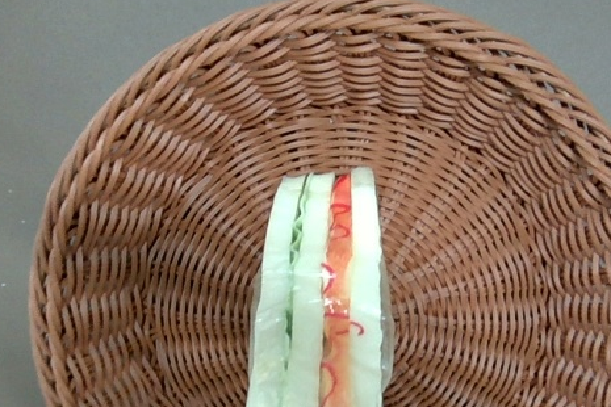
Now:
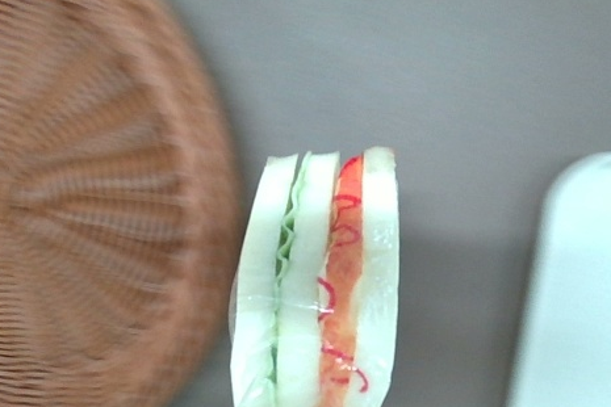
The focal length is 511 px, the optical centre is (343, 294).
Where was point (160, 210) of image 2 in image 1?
[499, 402]
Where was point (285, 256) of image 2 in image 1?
moved
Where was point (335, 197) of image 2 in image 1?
moved
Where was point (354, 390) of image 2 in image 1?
moved
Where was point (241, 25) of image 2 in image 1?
out of view
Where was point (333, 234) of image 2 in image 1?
moved
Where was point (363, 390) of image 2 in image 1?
moved
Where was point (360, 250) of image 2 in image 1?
moved
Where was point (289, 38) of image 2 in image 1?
out of view
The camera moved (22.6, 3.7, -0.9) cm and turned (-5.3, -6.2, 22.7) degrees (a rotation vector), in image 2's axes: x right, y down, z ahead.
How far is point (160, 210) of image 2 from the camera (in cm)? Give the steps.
In image 1: (499, 402)
Lens distortion: small
Corrected for the turn = (499, 402) rotated by (5.3, 6.2, -22.7) degrees = (580, 277)
Disparity in x = 580 − 160 = 420 px
Pixels from centre = 580 − 343 = 237 px
Depth = (focal length × move right − pixels from centre × move ahead) ÷ disparity = (511 × 22.6 − 237 × (-0.9)) ÷ 420 = (11548.6 − (-213.3)) ÷ 420 = 11761.9 ÷ 420 = 28.0 cm
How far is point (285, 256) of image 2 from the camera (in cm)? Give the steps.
In image 1: it moved, so can't triangulate
Estimated depth ≈ 15.8 cm
